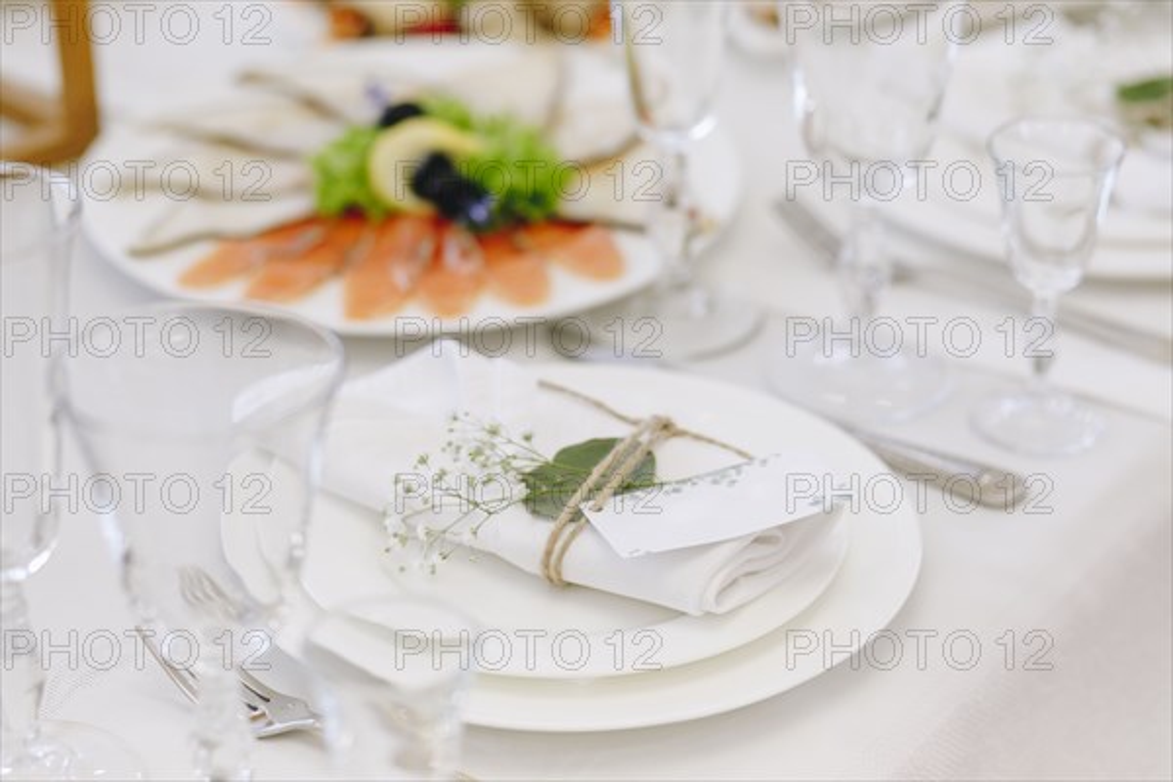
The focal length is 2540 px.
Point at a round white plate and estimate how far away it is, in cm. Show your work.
Location: (632, 624)
Edge pixels: (245, 577), (919, 548)
Apparent size = √((919 - 245)² + (577 - 548)²) = 675 px
Physical size ≈ 25.0 cm
Distance = focal length × physical size / apparent size = 2540 × 25.0 / 675 = 94.1 cm
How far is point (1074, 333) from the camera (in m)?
1.162
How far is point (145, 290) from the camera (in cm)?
121.3
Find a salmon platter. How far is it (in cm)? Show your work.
Location: (397, 188)
Edge pixels: (86, 200), (732, 176)
Apparent size = √((732 - 86)² + (200 - 176)²) = 646 px
Physical size ≈ 31.7 cm
Distance = focal length × physical size / apparent size = 2540 × 31.7 / 646 = 124.6 cm
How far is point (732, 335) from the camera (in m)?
1.167
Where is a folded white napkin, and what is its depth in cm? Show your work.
Location: (517, 536)
Edge pixels: (341, 395), (779, 583)
Apparent size = √((779 - 341)² + (583 - 395)²) = 477 px
Physical size ≈ 18.6 cm
Distance = focal length × physical size / apparent size = 2540 × 18.6 / 477 = 99.0 cm
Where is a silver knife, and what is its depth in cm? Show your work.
Location: (978, 286)
Edge pixels: (775, 208), (1170, 352)
Apparent size = √((1170 - 775)² + (352 - 208)²) = 420 px
Physical size ≈ 19.9 cm
Distance = focal length × physical size / apparent size = 2540 × 19.9 / 420 = 120.3 cm
